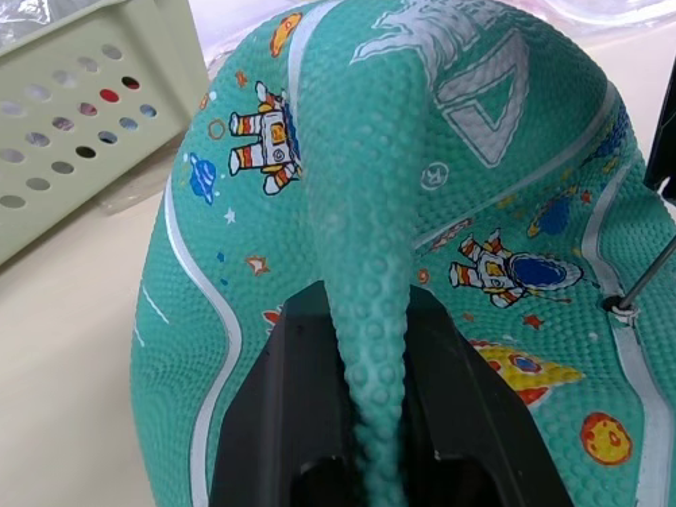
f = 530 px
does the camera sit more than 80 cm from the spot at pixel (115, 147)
no

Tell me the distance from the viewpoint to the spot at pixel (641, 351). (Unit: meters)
0.111 m

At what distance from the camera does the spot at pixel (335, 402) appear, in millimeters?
59 mm

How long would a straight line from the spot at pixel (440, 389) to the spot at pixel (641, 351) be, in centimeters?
7.0 cm

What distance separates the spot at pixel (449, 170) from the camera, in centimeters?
11.1 cm

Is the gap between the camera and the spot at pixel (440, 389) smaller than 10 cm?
yes

